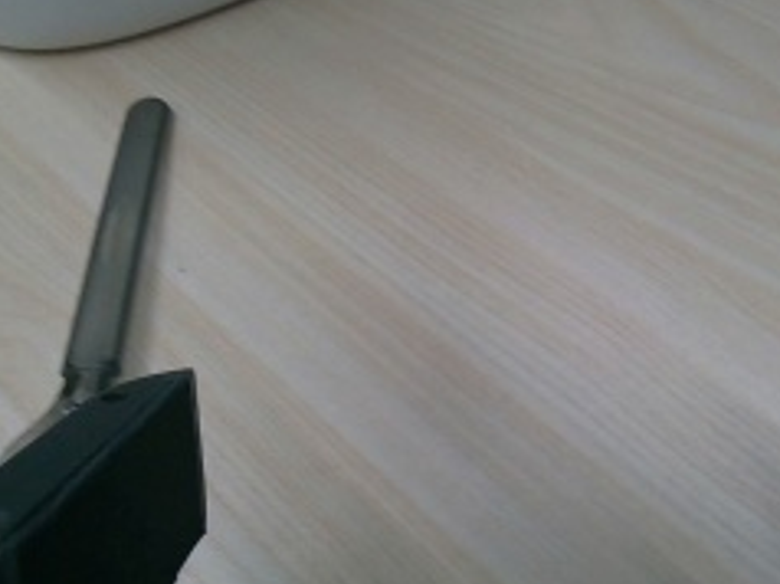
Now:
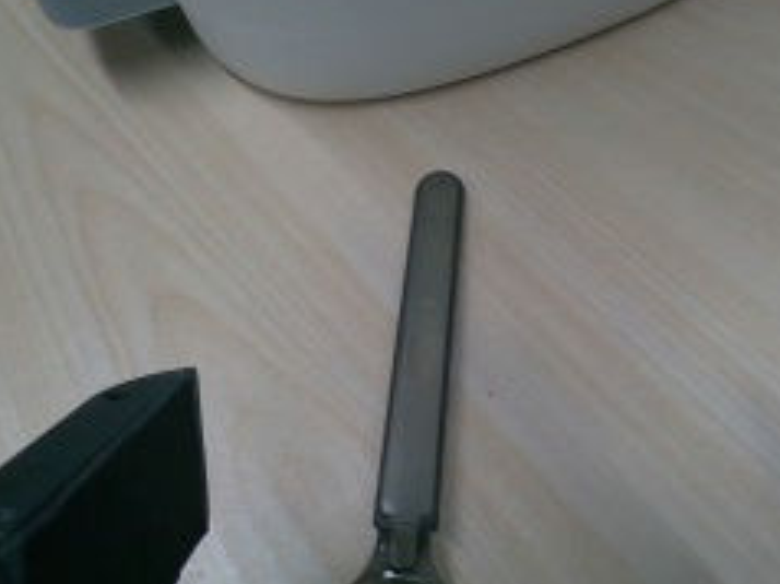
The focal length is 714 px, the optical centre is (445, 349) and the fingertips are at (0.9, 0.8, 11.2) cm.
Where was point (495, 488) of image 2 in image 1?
[185, 346]
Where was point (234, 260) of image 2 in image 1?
out of view
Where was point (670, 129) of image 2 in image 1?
[356, 49]
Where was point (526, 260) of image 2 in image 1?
[223, 164]
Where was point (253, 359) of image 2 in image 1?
out of view
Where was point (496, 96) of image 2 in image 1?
[210, 36]
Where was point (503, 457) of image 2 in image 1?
[189, 317]
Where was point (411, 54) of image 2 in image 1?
out of view
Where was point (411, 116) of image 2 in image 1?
[131, 57]
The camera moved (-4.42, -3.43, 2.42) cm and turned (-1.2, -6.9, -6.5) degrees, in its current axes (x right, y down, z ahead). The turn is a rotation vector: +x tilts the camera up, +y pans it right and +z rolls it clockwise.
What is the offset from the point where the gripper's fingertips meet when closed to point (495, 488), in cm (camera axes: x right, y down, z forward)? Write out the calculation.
Match in image 1: (185, 346)
Lens distortion: small
Without the rotation = (185, 346) rotated by (1.2, 6.9, 6.5) degrees = (281, 308)
Disparity in x = 281 − 495 = -214 px
Pixels from centre = 281 − 445 = -164 px
Depth = (focal length × move right − pixels from centre × move ahead) / disparity = (714 × (-4.42) − (-164) × 2.42) / (-214) = (-3155.88 − (-396.88)) / (-214) = -2759 / (-214) = 12.9 cm
Right of the camera = (x − centre x) × depth / focal length = (495 − 445) × 12.9 / 714 = 0.9 cm
Down from the camera = (y − centre y) × depth / focal length = (488 − 349) × 12.9 / 714 = 2.5 cm
From the fingertips = (right, down, depth) − fingertips = (0.9, 2.5, 12.9) − (0.9, 0.8, 11.2) = (0.0, 1.7, 1.7) cm
Would the fingertips close on that exact spot? no
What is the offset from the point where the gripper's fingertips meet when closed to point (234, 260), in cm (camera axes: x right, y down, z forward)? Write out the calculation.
Match in image 1: out of view, so can't triangulate
Depth by eye ≈ 15.7 cm
Right of the camera = (x − centre x) × depth / focal length = (234 − 445) × 15.7 / 714 = -4.6 cm
Down from the camera = (y − centre y) × depth / focal length = (260 − 349) × 15.7 / 714 = -2.0 cm
From the fingertips = (right, down, depth) − fingertips = (-4.6, -2.0, 15.7) − (0.9, 0.8, 11.2) = (-5.5, -2.8, 4.5) cm
Would the fingertips close on that exact spot? no
